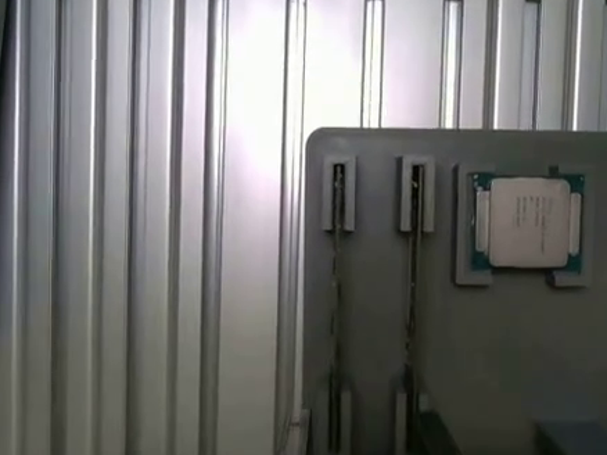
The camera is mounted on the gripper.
The estimated width of the square silver processor chip at (x=525, y=215) is five centimetres.
